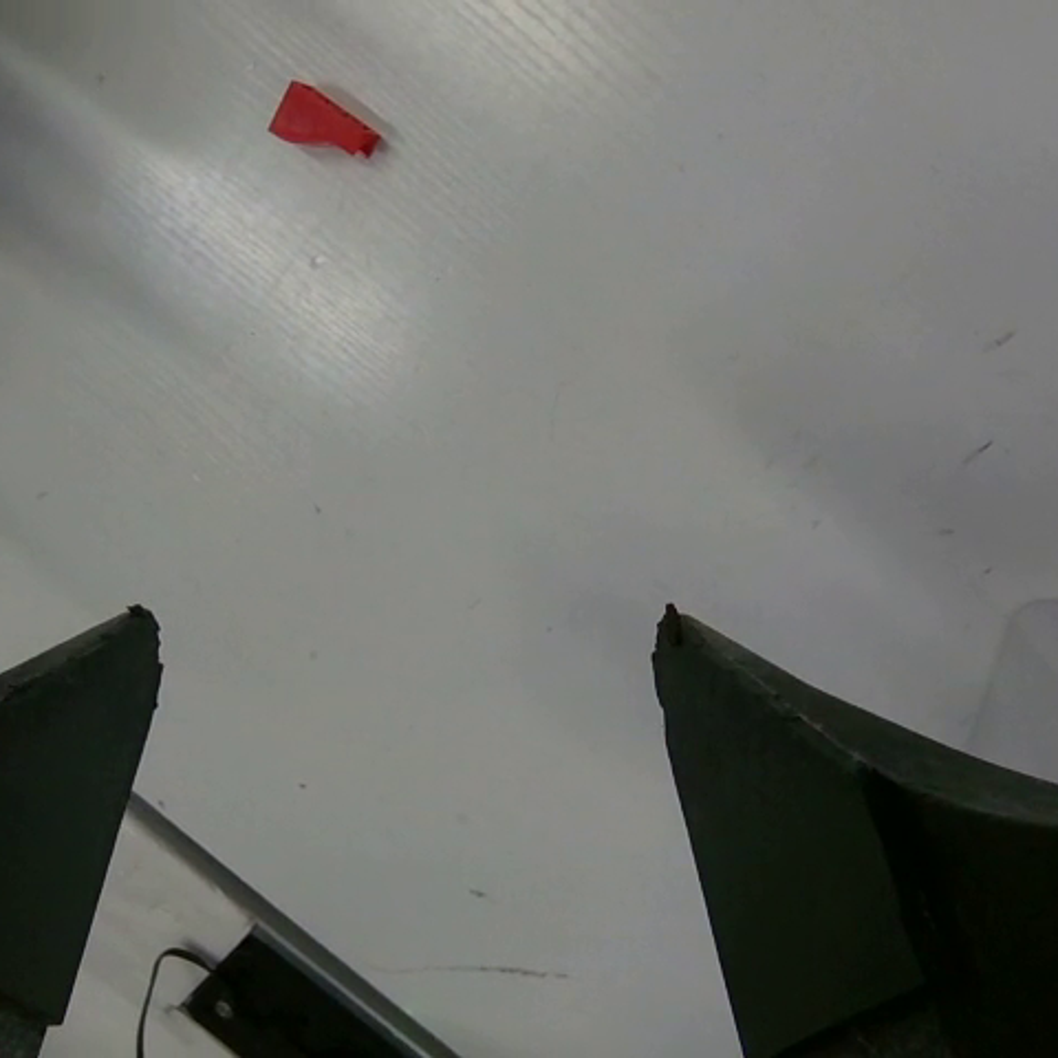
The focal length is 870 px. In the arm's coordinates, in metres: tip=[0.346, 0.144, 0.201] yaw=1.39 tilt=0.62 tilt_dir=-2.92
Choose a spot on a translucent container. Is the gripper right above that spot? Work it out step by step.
Translucent container: pixel (1039, 664)
Going straight down, the gripper lands at: (561, 422)
Error right in the image: about 0.160 m
Error up in the image: about -0.064 m
Image right, in the arm's axes = (cos(yaw), sin(yaw)) = (cos(1.39), sin(1.39)) = (0.180, 0.984)
Image up, in the arm's axes = (-sin(yaw), cos(yaw)) = (-0.984, 0.180)
Move = error right * image right + error up * image up = 0.160 * (0.180, 0.984) + (-0.064) * (-0.984, 0.180) = (0.092, 0.146) m
Goal = tip + move = (0.346, 0.144) + (0.092, 0.146) = (0.438, 0.290) m
Distance to move = sqrt(0.092^2 + 0.146^2) = 0.173 m
Lined up (within 0.02 m)? 0.173 >= 0.02, so no
